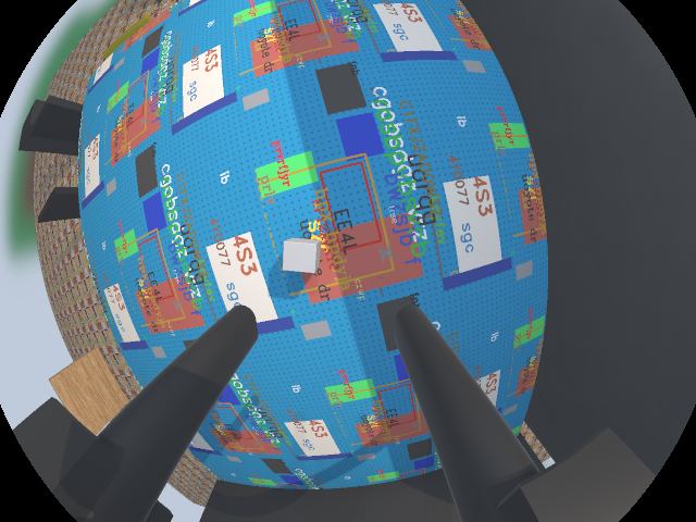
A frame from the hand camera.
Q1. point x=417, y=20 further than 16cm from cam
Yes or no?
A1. yes

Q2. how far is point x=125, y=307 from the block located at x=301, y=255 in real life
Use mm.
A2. roughly 488mm

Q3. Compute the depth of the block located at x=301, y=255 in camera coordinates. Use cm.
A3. The camera is 29.6cm from the block located at x=301, y=255.

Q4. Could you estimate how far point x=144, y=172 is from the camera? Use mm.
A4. 315mm or so.

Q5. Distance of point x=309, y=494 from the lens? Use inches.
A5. I'd say 18.5in.

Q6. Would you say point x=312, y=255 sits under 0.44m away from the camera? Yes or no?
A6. yes

